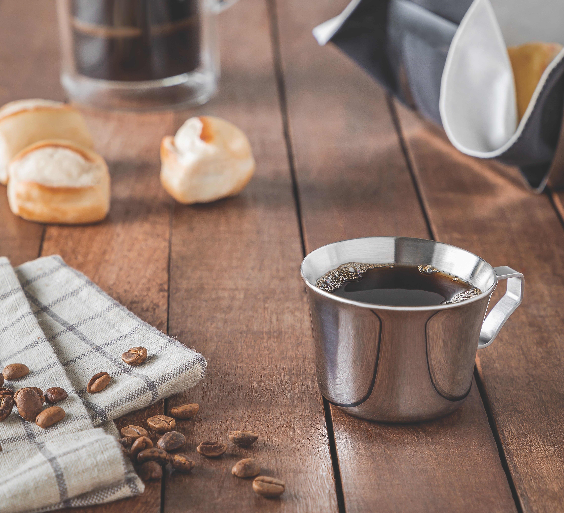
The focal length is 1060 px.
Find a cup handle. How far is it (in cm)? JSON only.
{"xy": [502, 305], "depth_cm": 41.4}
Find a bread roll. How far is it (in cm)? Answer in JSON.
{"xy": [58, 183], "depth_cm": 54.1}
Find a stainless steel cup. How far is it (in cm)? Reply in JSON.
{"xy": [402, 336], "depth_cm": 37.5}
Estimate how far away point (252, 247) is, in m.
0.538
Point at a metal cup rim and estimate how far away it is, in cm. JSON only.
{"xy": [389, 306], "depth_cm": 36.8}
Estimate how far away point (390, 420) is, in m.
0.393
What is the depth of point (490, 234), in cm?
55.6
